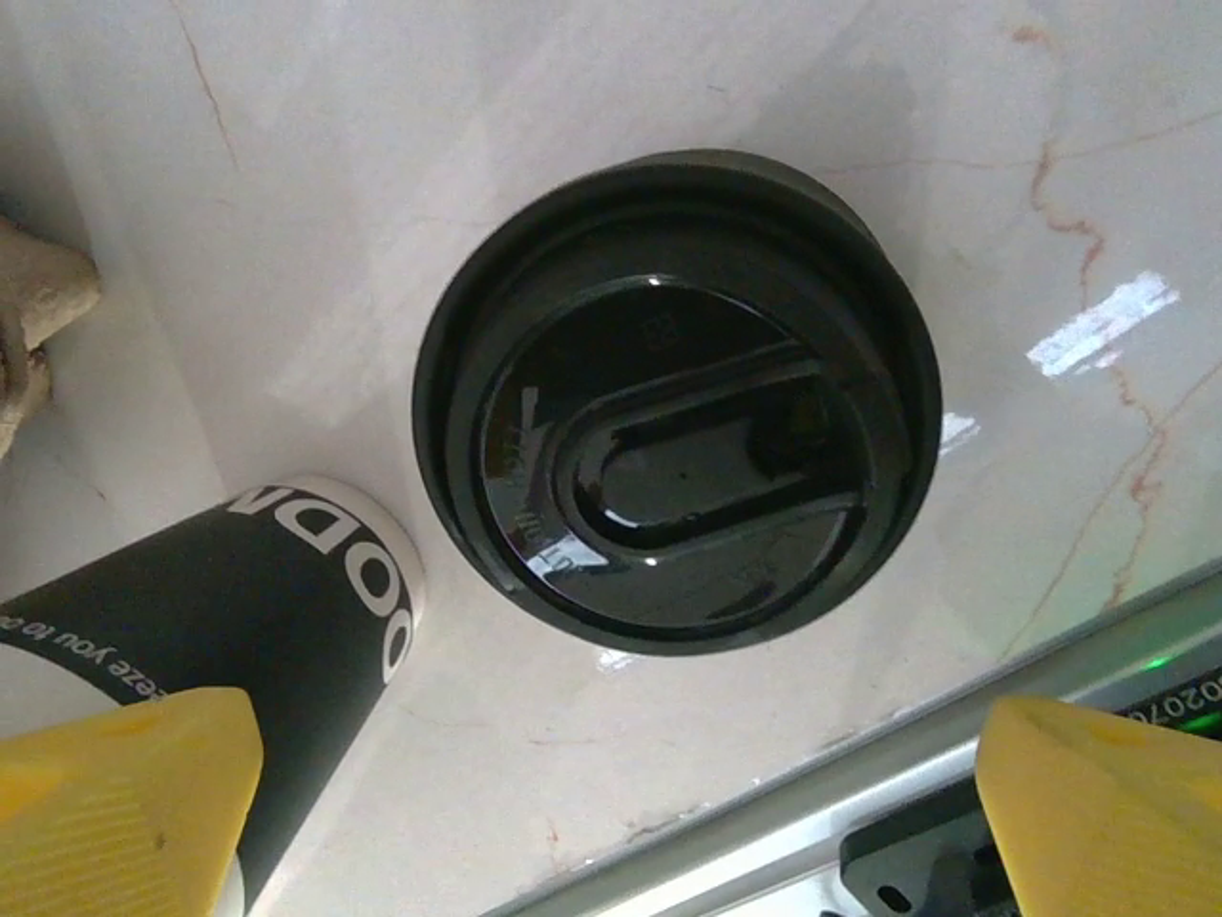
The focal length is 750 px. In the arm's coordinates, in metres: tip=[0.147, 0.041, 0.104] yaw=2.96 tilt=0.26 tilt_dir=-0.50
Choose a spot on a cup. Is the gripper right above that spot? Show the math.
Cup: at (228, 640)
Spot straight below the gripper: (668, 587)
Offset right in the image ≈ -0.085 m
Offset up in the image ≈ -0.022 m
Image right, in the arm's axes = (cos(yaw), sin(yaw)) = (cos(2.96), sin(2.96)) = (-0.984, 0.181)
Image up, in the arm's axes = (-sin(yaw), cos(yaw)) = (-0.181, -0.984)
Move = offset right × image right + offset up × image up = -0.085 × (-0.984, 0.181) + (-0.022) × (-0.181, -0.984) = (0.088, 0.006) m
New position = tip + move = (0.147, 0.041) + (0.088, 0.006) = (0.235, 0.047) m
Distance to move = √(0.088² + 0.006²) = 0.088 m
Lined up (within 0.02 m)? 0.088 ≥ 0.02, so no
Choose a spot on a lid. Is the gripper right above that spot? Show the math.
Lid: at (676, 449)
Spot straight below the gripper: (668, 587)
Offset right in the image ≈ 0.001 m
Offset up in the image ≈ 0.026 m
Image right, in the arm's axes = (cos(yaw), sin(yaw)) = (cos(2.96), sin(2.96)) = (-0.984, 0.181)
Image up, in the arm's axes = (-sin(yaw), cos(yaw)) = (-0.181, -0.984)
Move = offset right × image right + offset up × image up = 0.001 × (-0.984, 0.181) + 0.026 × (-0.181, -0.984) = (-0.006, -0.025) m
New position = tip + move = (0.147, 0.041) + (-0.006, -0.025) = (0.141, 0.016) m
Distance to move = √((-0.006)² + (-0.025)²) = 0.026 m
Lined up (within 0.02 m)? 0.026 ≥ 0.02, so no
